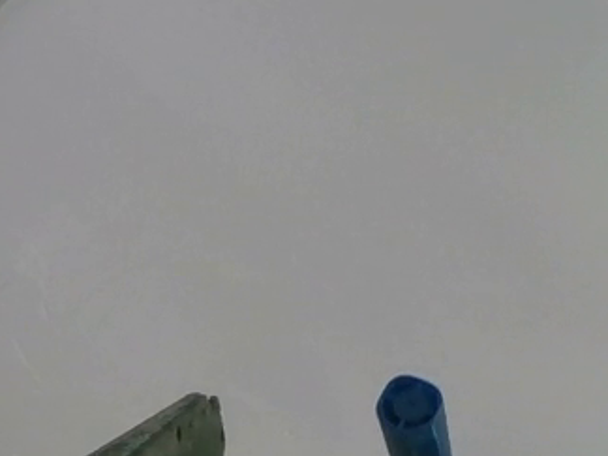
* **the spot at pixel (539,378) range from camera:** 0.748 m
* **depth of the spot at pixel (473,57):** 0.808 m
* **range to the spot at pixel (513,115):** 0.791 m
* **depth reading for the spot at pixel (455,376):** 0.765 m
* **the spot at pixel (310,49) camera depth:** 0.842 m
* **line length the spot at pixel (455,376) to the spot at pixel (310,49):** 0.356 m
